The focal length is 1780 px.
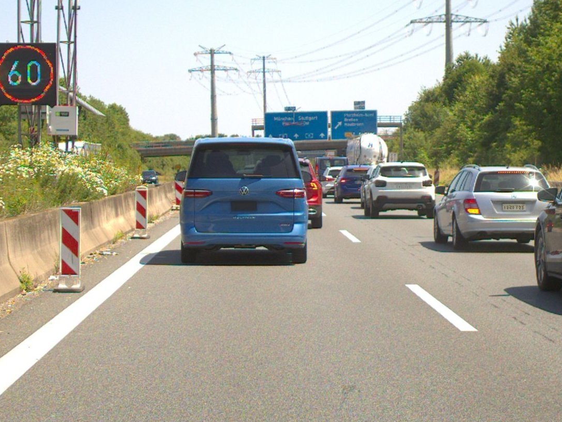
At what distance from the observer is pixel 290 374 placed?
42.2 feet

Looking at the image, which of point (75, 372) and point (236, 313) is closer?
point (75, 372)

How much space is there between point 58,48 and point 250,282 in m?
10.6

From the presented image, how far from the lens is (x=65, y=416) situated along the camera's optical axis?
10623 mm

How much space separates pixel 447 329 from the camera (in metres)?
16.2

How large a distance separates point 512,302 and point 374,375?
6.77m

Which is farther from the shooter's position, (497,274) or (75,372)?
(497,274)

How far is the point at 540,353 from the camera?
14.1 metres

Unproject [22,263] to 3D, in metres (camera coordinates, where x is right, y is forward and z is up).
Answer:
(-2.95, 20.35, -0.59)

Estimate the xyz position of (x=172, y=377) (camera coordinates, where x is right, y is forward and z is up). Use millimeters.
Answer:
(-764, 12518, -1160)

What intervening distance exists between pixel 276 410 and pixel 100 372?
2.20 m

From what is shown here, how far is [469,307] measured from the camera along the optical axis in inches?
734

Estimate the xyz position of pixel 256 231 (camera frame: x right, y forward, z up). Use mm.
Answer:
(-359, 25728, -289)

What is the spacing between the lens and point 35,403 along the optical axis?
11.1 metres

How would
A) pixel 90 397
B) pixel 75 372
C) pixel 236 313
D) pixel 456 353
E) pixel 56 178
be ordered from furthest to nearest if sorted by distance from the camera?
1. pixel 56 178
2. pixel 236 313
3. pixel 456 353
4. pixel 75 372
5. pixel 90 397

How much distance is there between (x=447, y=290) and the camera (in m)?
21.2

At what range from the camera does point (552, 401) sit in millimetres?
11287

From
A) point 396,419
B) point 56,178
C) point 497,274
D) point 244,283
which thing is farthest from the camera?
point 56,178

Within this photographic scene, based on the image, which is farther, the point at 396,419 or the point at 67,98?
the point at 67,98

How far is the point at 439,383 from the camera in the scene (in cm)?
1225

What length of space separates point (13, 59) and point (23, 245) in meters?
11.5

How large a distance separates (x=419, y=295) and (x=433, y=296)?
371 mm

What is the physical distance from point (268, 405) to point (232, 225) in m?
14.6
